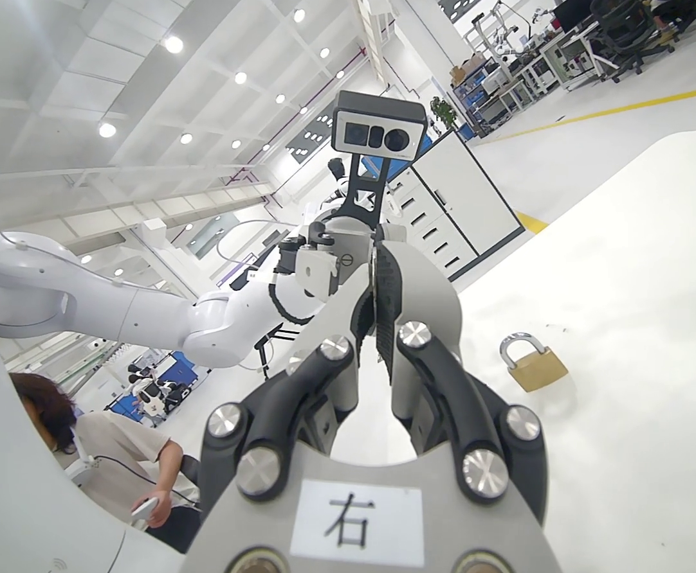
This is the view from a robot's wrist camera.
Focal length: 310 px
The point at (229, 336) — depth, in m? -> 0.484 metres
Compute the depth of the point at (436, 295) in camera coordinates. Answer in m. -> 0.111 metres
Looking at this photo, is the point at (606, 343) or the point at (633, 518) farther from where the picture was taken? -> the point at (606, 343)
